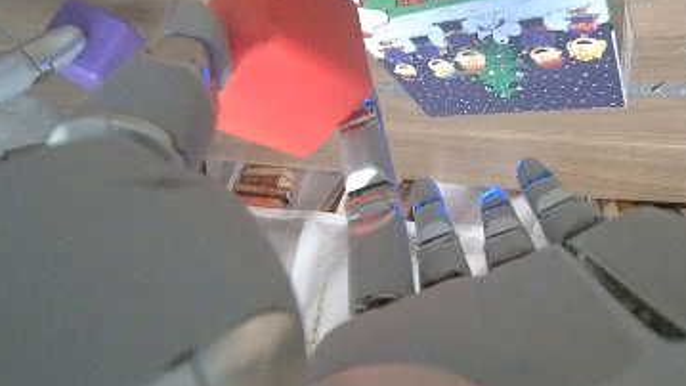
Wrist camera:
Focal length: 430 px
Estimate the distance from the camera to point x=266, y=214. Use mm.
Approx. 825 millimeters
Could you work out the distance between point x=266, y=214 and the red block at x=287, y=41 in mm?
Approx. 707 millimeters
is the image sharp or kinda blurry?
It's fairly blurry and grainy, with soft edges on the hands and blocks.
what is distance of the red block at x=287, y=41 to the camera
Use mm.
Approx. 131 millimeters
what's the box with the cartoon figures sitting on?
It's sitting on a wooden surface.
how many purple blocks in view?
Just one
